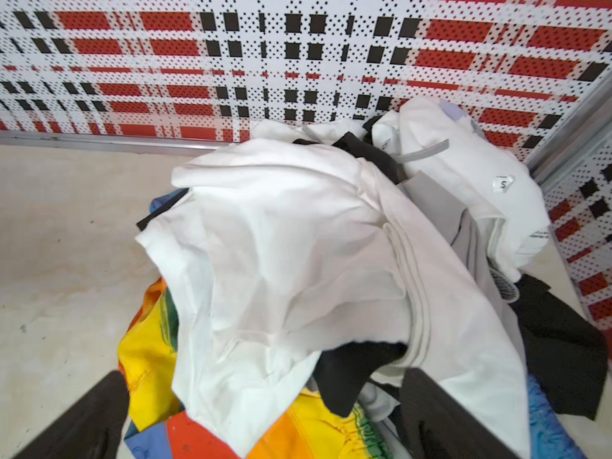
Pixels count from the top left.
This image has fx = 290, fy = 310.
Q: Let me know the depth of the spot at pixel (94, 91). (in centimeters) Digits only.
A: 43.9
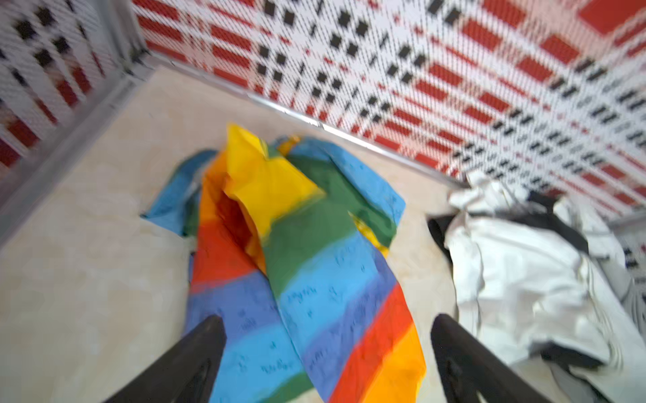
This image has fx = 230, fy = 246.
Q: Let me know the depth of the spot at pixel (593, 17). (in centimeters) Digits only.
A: 30.4
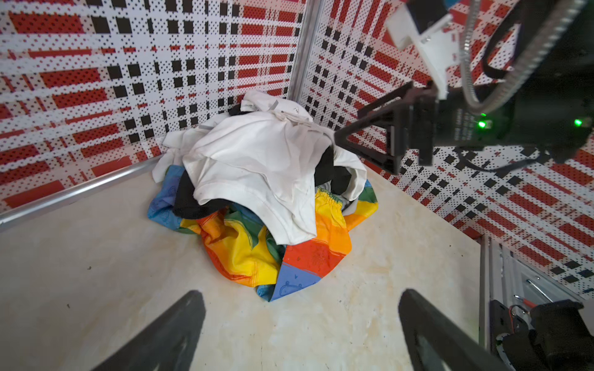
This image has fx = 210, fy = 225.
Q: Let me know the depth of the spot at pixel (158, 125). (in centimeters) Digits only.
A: 48.8
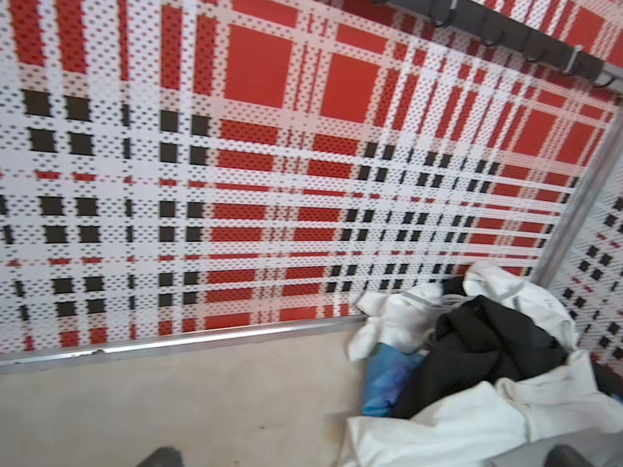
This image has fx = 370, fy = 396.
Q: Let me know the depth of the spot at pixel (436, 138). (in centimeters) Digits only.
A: 56.5
